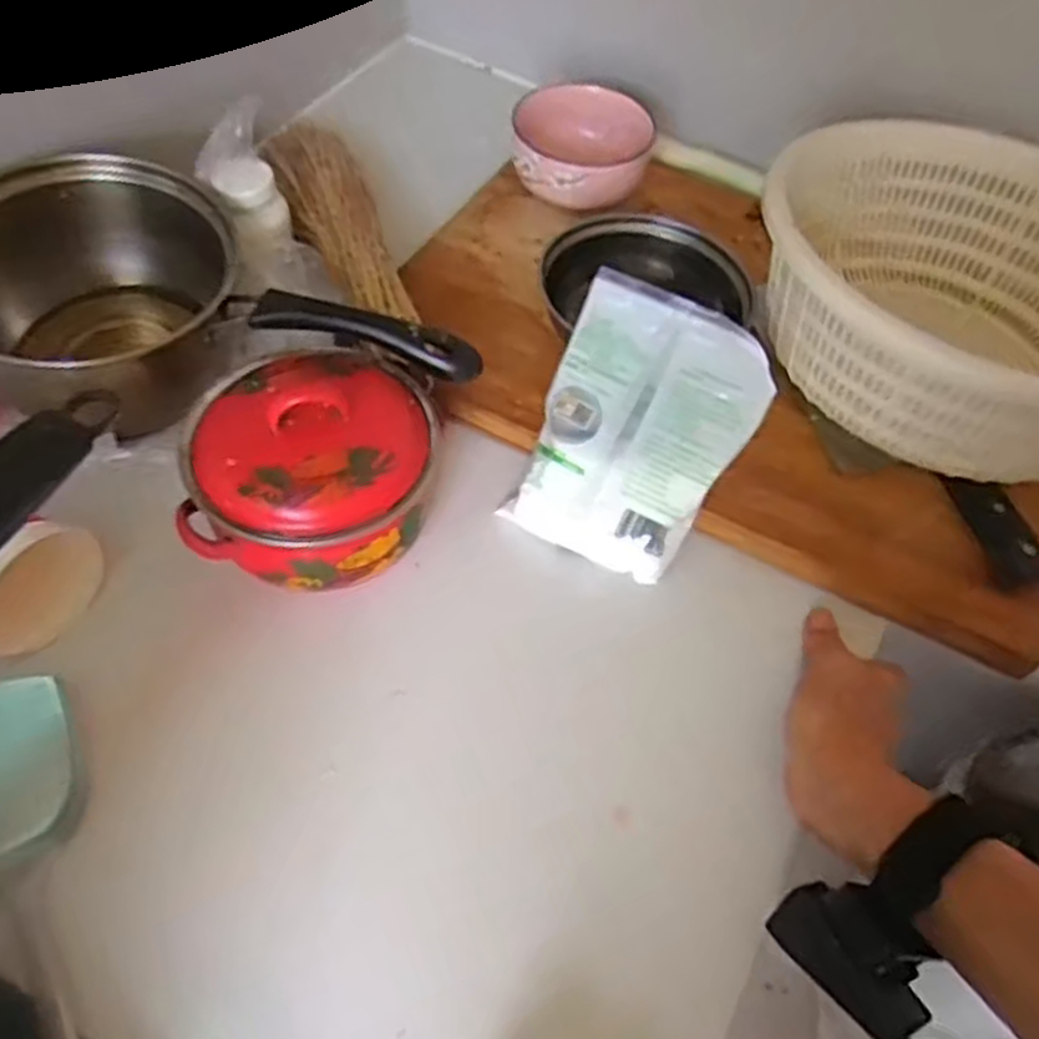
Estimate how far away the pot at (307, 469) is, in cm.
51.4
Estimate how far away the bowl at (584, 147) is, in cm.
70.7
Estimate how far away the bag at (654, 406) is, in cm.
53.5
